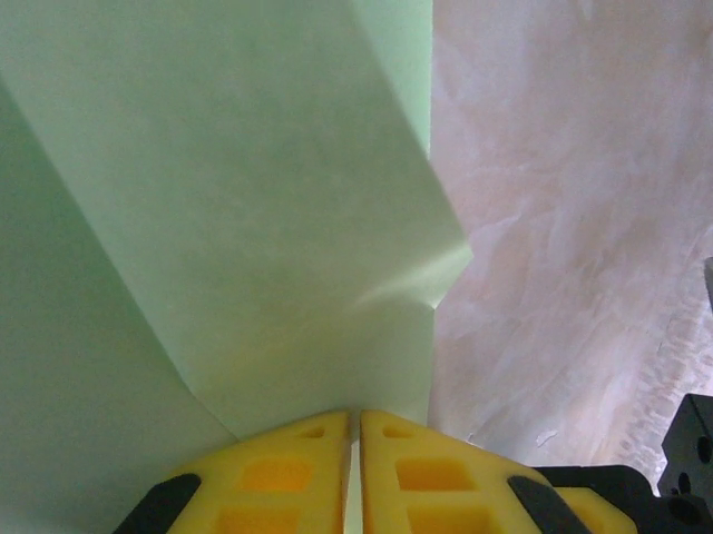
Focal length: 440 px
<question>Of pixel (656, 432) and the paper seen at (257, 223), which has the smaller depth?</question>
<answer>The paper seen at (257, 223).</answer>
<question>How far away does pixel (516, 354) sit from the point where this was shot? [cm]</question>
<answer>Roughly 13.3 centimeters.</answer>
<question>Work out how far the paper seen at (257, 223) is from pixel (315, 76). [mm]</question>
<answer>Roughly 24 millimeters.</answer>
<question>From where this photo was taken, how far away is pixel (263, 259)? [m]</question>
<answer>Roughly 0.070 meters.</answer>
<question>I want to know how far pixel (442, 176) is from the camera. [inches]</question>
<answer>Roughly 3.6 inches.</answer>
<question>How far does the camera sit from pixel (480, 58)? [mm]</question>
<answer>Roughly 87 millimeters.</answer>
